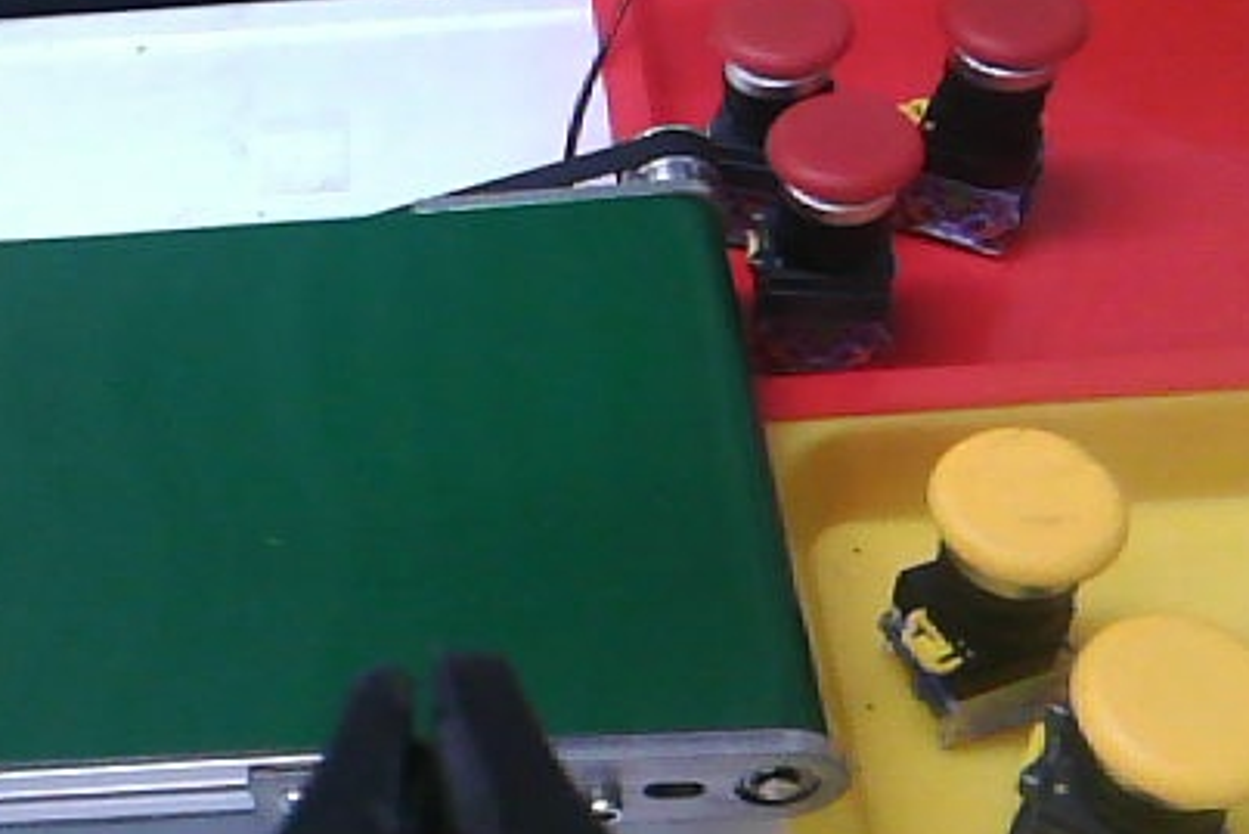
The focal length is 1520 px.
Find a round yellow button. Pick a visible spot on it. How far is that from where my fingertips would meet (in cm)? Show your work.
Where the fingertips would meet: pixel (454, 786), depth ≈ 11.7 cm
Round yellow button: pixel (1185, 714), depth ≈ 27.5 cm
Ahead = object depth - fingertip depth = 27.5 - 11.7 = 15.8 cm
Right of the fingertips ≈ 13.5 cm
Down from the fingertips ≈ 3.0 cm
Distance = sqrt(ahead^2 + right^2 + down^2) = sqrt(15.8^2 + 13.5^2 + 3.0^2) = 21.0 cm
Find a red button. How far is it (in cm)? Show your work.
Position in the image: (841, 147)
Edge pixels: (767, 147), (922, 147)
Apparent span = 922 - 767 = 155 px
Physical span ≈ 3.7 cm
Depth = focal length * physical span / apparent span = 1520 * 3.7 / 155 = 36.3 cm
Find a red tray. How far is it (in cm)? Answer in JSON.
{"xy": [1219, 240], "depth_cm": 45.0}
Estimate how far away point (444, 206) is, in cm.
39.0
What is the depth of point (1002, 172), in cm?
43.2
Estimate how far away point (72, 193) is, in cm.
51.3
